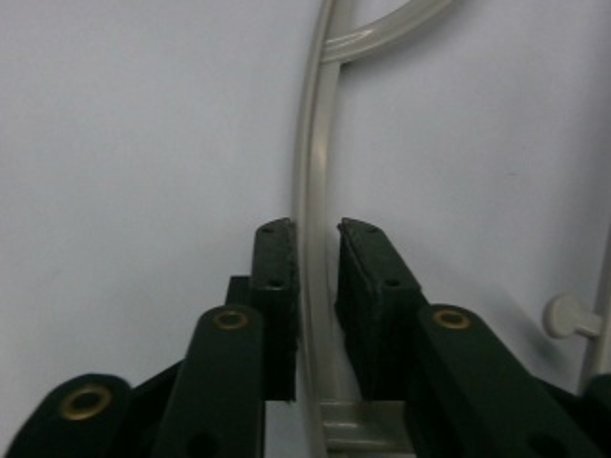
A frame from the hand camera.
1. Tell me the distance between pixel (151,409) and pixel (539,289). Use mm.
Looks like 97 millimeters.
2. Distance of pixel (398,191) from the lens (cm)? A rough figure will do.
12 centimeters from the camera.
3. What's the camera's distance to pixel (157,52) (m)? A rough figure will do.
0.13 meters, roughly.
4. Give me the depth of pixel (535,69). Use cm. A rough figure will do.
The camera is 13 centimeters from pixel (535,69).
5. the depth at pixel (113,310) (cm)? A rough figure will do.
Pixel (113,310) sits about 11 centimeters away.
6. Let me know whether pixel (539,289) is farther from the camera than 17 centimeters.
no
